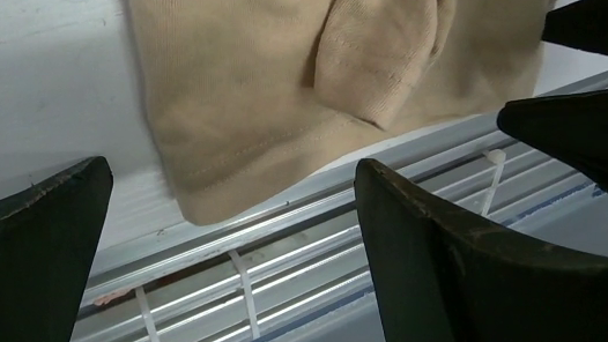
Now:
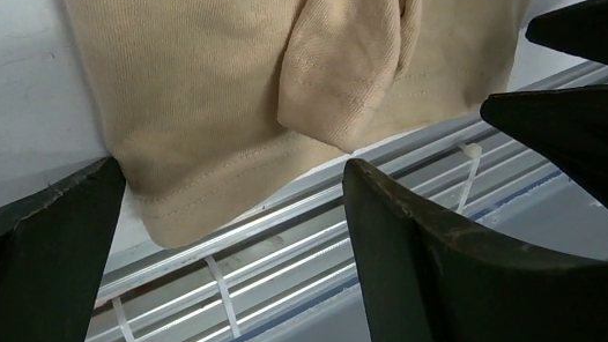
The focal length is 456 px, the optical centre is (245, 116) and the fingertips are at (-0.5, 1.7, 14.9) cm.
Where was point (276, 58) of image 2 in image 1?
[313, 40]
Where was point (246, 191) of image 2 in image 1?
[278, 173]
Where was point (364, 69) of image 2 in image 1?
[401, 48]
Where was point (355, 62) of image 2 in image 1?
[392, 42]
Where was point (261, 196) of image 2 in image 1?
[292, 181]
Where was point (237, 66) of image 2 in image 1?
[276, 44]
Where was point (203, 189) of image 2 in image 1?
[238, 166]
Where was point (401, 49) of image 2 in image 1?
[437, 30]
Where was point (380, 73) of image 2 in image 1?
[418, 50]
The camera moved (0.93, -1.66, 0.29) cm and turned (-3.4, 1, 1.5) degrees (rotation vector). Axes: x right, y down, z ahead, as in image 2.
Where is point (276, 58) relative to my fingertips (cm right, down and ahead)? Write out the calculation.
Match in image 1: (313, 40)
Lens distortion: small
Corrected for the turn = (313, 40) rotated by (3.4, -1, -1.5) degrees = (303, 10)
Disparity in y = 10 − 58 = -48 px
Pixels from centre = 10 − 116 = -106 px
Depth = (focal length × move down − pixels from centre × move ahead) ÷ disparity = (456 × (-1.66) − (-106) × 0.29) ÷ (-48) = (-756.96 − (-30.74)) ÷ (-48) = -726.22 ÷ (-48) = 15.1 cm
Right of the camera = (x − centre x) × depth ÷ focal length = (276 − 245) × 15.1 ÷ 456 = 1.0 cm
Down from the camera = (y − centre y) × depth ÷ focal length = (58 − 116) × 15.1 ÷ 456 = -1.9 cm
From the fingertips = (right, down, depth) − fingertips = (1.0, -1.9, 15.1) − (-0.5, 1.7, 14.9) = (1.5, -3.6, 0.2) cm
Between the fingers? no
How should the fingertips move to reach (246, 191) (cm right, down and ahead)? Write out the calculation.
Match in image 1: (278, 173)
Lens distortion: small
Corrected for the turn = (278, 173) rotated by (3.4, -1, -1.5) degrees = (271, 145)
Disparity in y = 145 − 191 = -46 px
Pixels from centre = 145 − 116 = 29 px
Depth = (focal length × move down − pixels from centre × move ahead) ÷ disparity = (456 × (-1.66) − 29 × 0.29) ÷ (-46) = (-756.96 − 8.41) ÷ (-46) = -765.37 ÷ (-46) = 16.6 cm
Right of the camera = (x − centre x) × depth ÷ focal length = (246 − 245) × 16.6 ÷ 456 = 0.0 cm
Down from the camera = (y − centre y) × depth ÷ focal length = (191 − 116) × 16.6 ÷ 456 = 2.7 cm
From the fingertips = (right, down, depth) − fingertips = (0.0, 2.7, 16.6) − (-0.5, 1.7, 14.9) = (0.5, 1.0, 1.7) cm
Between the fingers? no
